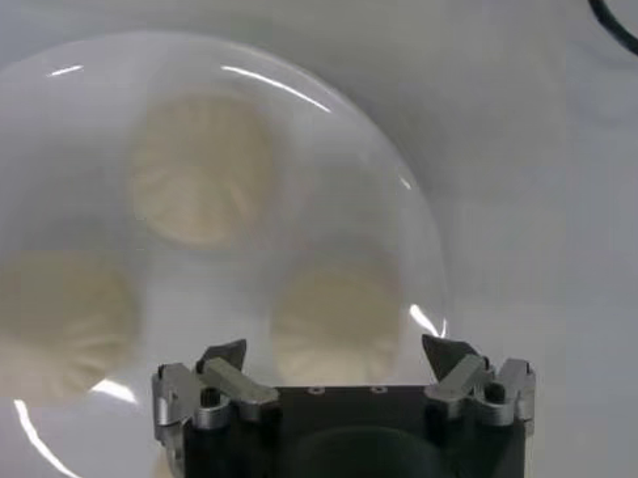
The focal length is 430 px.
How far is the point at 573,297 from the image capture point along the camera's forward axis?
312 millimetres

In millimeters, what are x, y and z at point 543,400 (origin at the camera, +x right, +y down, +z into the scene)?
(164, 118, 311)

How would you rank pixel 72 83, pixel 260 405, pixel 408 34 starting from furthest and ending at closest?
pixel 408 34, pixel 72 83, pixel 260 405

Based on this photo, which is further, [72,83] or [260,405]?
[72,83]

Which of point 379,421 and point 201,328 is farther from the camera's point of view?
point 201,328

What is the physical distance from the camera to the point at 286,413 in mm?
149

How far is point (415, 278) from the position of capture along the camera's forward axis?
269mm

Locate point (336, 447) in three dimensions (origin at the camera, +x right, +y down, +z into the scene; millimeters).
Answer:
(5, 63, 129)

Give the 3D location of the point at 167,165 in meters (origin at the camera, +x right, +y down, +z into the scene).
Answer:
(-0.087, -0.042, 0.246)

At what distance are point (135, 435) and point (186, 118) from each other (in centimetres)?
18.4

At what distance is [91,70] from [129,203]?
7.2cm

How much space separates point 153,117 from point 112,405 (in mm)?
165

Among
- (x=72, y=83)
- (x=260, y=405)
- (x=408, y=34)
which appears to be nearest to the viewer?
(x=260, y=405)

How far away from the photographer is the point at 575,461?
12.50 inches

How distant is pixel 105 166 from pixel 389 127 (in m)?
0.17

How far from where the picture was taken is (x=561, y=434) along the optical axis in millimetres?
314

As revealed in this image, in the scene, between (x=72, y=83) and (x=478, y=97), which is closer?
(x=72, y=83)

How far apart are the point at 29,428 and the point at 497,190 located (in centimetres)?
32.1

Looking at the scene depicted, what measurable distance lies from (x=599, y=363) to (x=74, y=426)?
14.05 inches

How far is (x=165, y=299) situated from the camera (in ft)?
0.82

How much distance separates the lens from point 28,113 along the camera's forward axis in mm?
224

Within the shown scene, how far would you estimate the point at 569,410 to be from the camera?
315 mm

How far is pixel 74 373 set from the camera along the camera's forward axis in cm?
23.8
